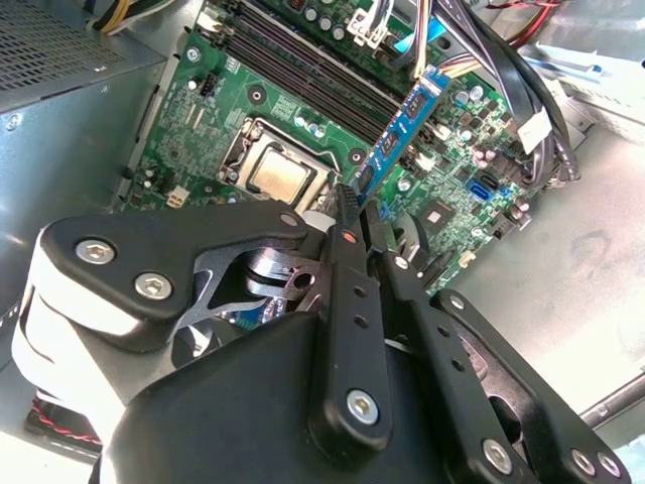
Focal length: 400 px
[request] Determine whether the spot at pixel column 305, row 348 is located at a distance greater than 16 cm from the camera.
Options: No | Yes
[reply] No
[request] Which is the closer of the two, the spot at pixel column 281, row 300 or the spot at pixel column 20, row 189?
Options: the spot at pixel column 20, row 189 | the spot at pixel column 281, row 300
[reply] the spot at pixel column 281, row 300
[request] Does the gap between the lens and the spot at pixel column 217, row 241 exceed 5 cm?
Options: Yes | No
[reply] Yes
[request] The spot at pixel column 409, row 317 — depth?
Options: 1.6 cm | 10.3 cm | 3.0 cm | 5.6 cm
[reply] 10.3 cm
[request] What depth would a depth sensor at the camera report for the spot at pixel column 234, row 56?
Options: 113.1 cm | 39.6 cm | 23.4 cm | 66.9 cm
[reply] 23.4 cm
[request] What depth would a depth sensor at the camera report for the spot at pixel column 608, row 390?
Options: 15.5 cm | 10.1 cm | 6.6 cm
[reply] 15.5 cm
[request] how far away is the spot at pixel column 281, row 300 from the spot at pixel column 20, row 189
Options: 6.1 cm | 3.1 cm | 12.1 cm
[reply] 12.1 cm
